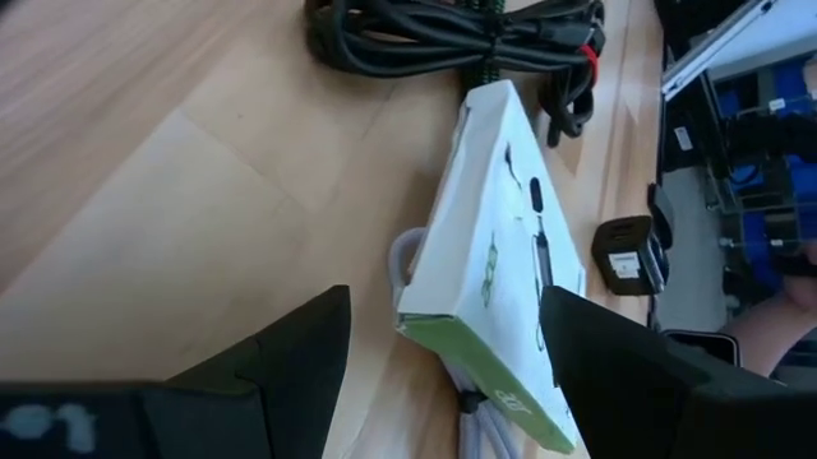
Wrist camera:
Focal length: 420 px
End effector frame, image vertical: up or down toward the box located at (469, 298)? Answer in a sentence.
Answer: To point right at the box located at (469, 298), the image-frame shift for the gripper is up.
What's the depth of the box located at (469, 298) in this frame? A rough figure will do. Answer in a sentence.
Answer: In this image, the depth of the box located at (469, 298) is roughly 92 mm.
